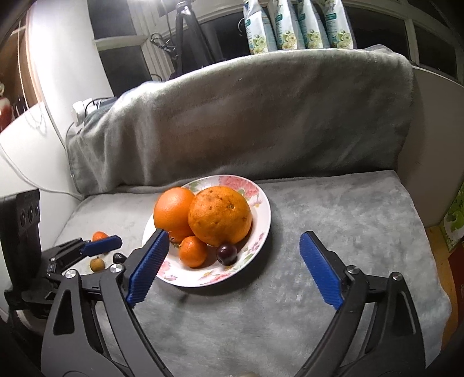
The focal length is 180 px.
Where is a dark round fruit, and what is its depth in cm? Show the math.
Position in the image: (226, 253)
Endpoints: (216, 254), (237, 254)
Size in the image = 237 − 216 = 21 px
Real size ≈ 2.1 cm
Distance = focal length × real size / size in the image = 180 × 2.1 / 21 = 18.0 cm
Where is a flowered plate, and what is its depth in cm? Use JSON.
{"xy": [173, 271], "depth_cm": 18.1}
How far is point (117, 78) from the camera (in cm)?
63.3
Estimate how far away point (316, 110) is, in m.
0.208
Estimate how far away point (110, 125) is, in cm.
28.5
